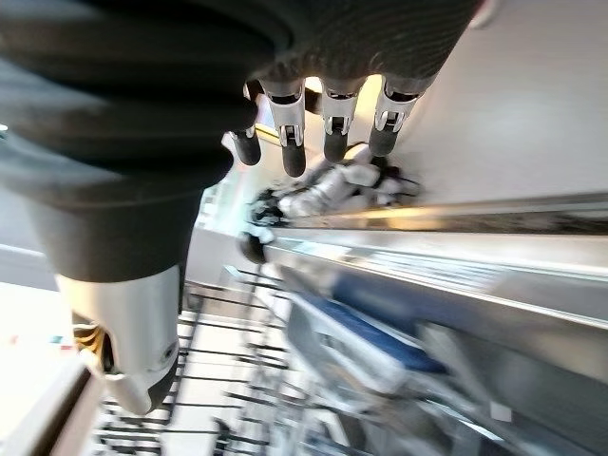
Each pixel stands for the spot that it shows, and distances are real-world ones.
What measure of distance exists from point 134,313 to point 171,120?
0.178 ft

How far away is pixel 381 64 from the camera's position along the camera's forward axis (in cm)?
7.6

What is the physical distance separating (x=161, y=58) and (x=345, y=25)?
0.131 feet

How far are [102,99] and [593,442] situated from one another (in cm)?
23.7

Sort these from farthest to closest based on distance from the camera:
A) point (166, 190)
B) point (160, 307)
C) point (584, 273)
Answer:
1. point (584, 273)
2. point (160, 307)
3. point (166, 190)

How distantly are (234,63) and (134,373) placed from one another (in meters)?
0.091

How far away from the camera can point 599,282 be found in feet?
0.407

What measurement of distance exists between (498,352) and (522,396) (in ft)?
0.086

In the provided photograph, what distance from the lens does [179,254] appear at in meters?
0.079

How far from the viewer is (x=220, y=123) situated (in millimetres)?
60

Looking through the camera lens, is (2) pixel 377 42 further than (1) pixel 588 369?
No

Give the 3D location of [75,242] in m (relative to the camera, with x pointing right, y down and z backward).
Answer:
(-0.045, 0.000, -0.064)

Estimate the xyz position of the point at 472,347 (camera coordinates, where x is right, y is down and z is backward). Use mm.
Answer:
(115, 66, -189)

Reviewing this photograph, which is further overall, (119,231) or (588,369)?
(588,369)

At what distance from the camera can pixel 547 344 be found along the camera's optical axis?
14.6 centimetres

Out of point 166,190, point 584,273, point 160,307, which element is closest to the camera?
point 166,190

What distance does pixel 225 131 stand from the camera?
6.3cm

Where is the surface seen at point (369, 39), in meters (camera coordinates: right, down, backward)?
(0.018, -0.045, -0.067)

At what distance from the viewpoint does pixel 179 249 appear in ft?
0.255

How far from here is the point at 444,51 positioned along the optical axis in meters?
0.075

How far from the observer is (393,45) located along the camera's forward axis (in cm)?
6.9

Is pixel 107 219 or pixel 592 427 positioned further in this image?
pixel 592 427
